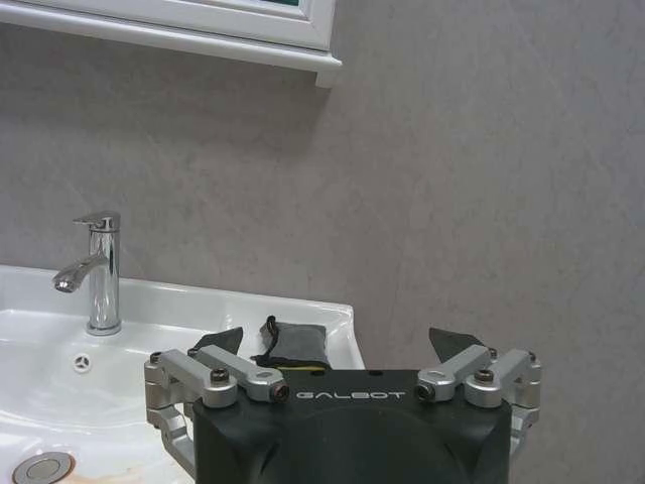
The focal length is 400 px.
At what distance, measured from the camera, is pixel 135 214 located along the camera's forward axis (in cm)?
65.4

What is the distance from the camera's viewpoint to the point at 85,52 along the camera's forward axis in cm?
60.4

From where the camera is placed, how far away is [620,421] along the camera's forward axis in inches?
30.74

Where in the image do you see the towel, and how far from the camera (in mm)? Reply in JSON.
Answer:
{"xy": [294, 343], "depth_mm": 562}

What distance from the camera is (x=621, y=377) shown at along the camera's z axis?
76.3cm

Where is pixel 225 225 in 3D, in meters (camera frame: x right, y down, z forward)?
(-0.159, -0.033, 0.666)

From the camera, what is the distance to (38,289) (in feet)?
2.093

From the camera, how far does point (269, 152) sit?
2.128 ft

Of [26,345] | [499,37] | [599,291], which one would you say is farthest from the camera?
[599,291]

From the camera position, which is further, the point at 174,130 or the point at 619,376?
the point at 619,376

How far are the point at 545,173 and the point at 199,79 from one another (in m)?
0.613

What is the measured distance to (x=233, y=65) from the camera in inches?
24.40

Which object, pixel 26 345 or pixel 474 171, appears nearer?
pixel 26 345

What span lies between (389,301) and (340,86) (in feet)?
1.261

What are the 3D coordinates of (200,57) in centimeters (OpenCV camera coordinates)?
(-18.8, -29.8, 61.4)

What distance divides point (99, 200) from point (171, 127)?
0.569 ft

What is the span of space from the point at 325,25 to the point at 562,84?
430mm

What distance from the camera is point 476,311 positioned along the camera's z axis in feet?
2.375
